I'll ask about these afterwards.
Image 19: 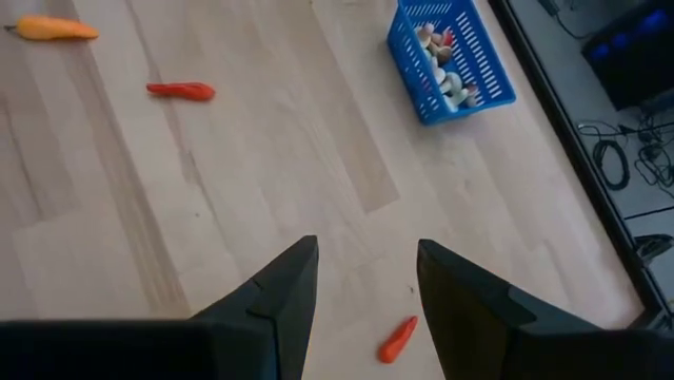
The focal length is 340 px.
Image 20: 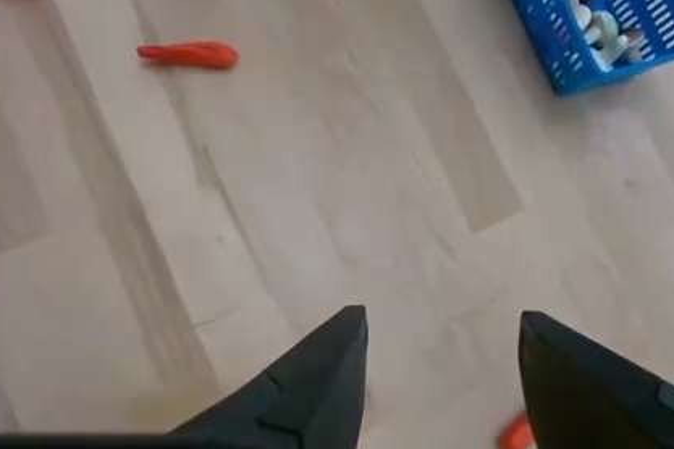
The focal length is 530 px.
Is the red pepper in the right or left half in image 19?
left
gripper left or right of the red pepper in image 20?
right
